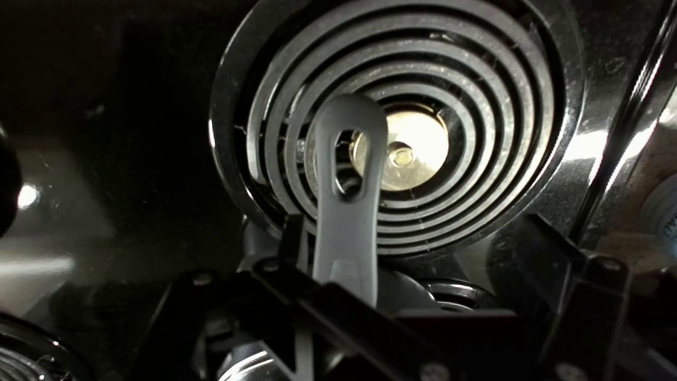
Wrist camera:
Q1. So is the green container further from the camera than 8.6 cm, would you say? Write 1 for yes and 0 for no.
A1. can't see any green container

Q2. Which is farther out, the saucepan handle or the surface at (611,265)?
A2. saucepan handle

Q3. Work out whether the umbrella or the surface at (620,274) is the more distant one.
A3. not in view

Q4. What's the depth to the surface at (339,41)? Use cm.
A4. 20.1

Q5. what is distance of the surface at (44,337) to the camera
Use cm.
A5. 35.3

